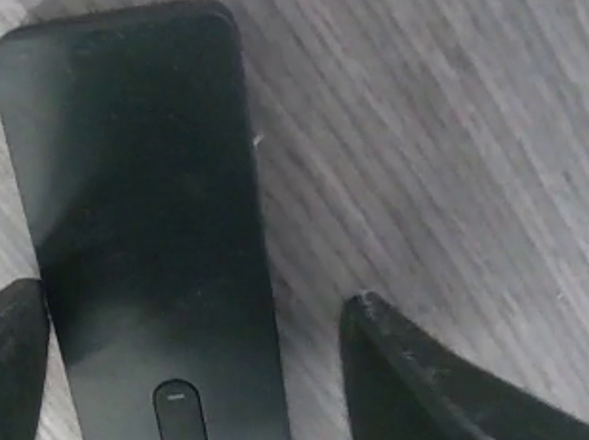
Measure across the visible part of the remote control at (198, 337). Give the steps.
Real size: about 3.7 cm
Opposite edges: (64, 357), (275, 326)
Size in the image = sqrt((275 - 64)^2 + (357 - 326)^2) = 213 px
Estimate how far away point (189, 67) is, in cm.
12.2
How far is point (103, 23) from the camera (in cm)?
12.2
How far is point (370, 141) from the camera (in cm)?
13.9
